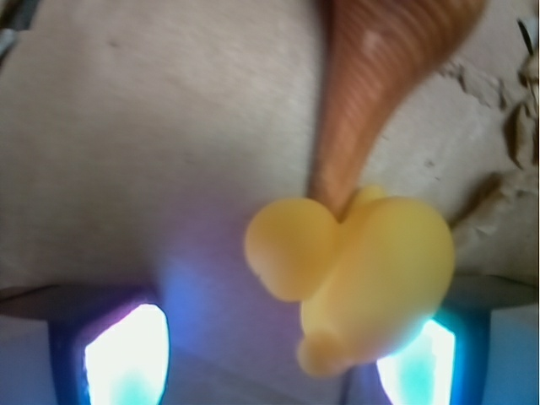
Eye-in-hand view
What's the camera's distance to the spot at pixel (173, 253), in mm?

66 mm

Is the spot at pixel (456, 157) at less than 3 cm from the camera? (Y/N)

N

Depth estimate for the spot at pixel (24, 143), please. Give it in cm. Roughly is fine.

6 cm

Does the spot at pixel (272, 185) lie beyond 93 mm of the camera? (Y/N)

N

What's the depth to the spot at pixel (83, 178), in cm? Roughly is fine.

6 cm

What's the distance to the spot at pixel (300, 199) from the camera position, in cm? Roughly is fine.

6 cm

